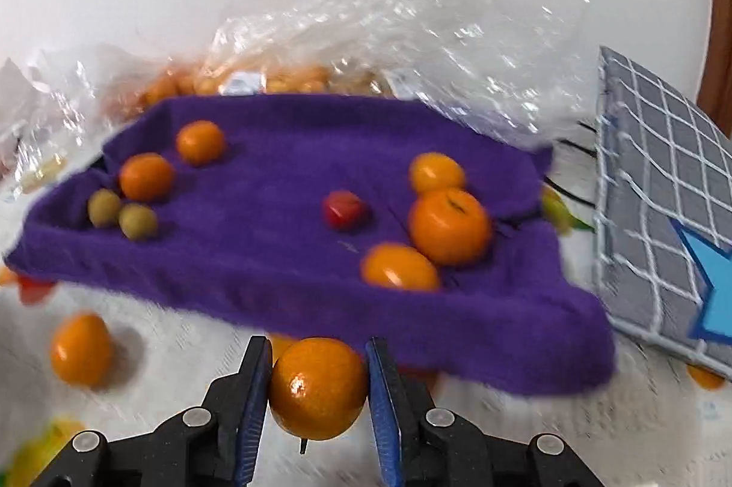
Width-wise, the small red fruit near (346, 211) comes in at 2.6 cm.
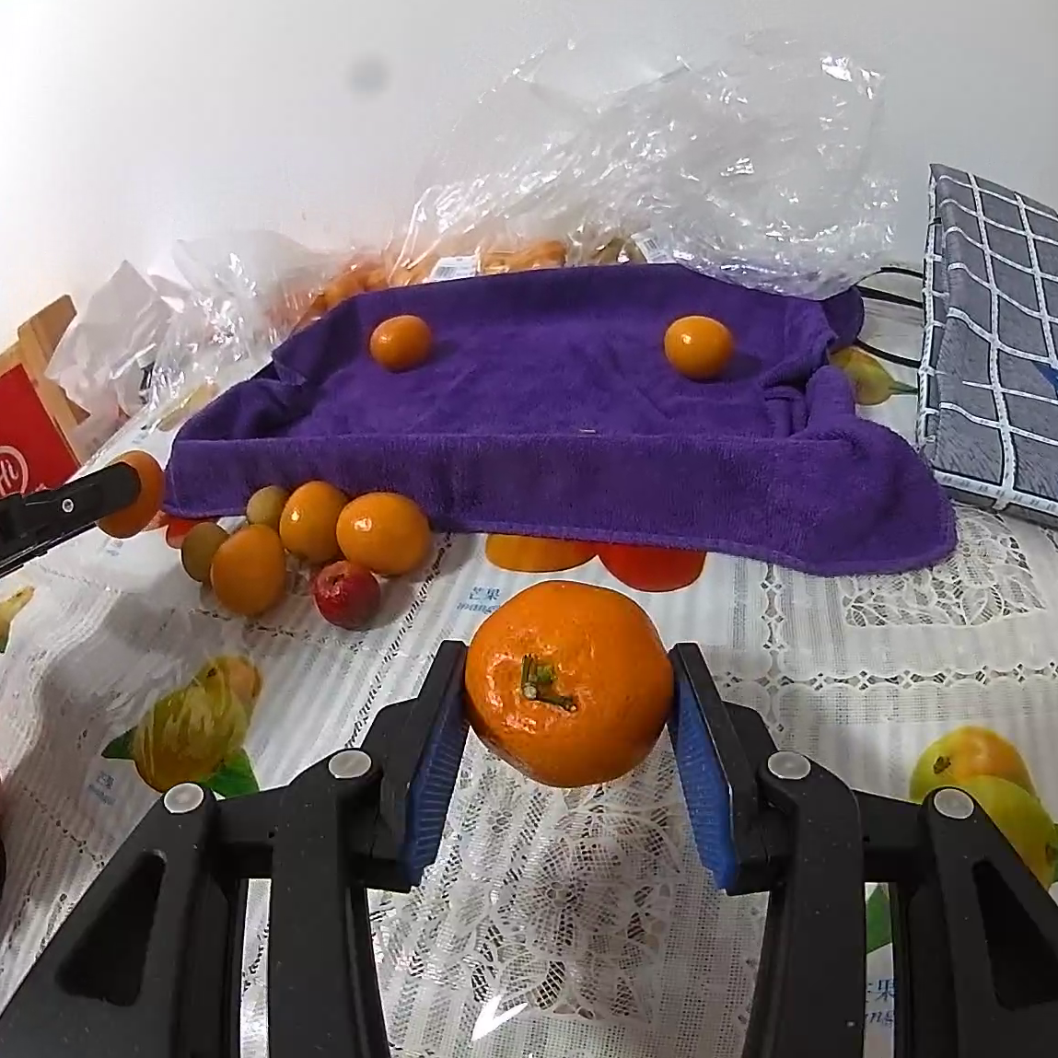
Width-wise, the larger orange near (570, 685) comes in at 4.0 cm.
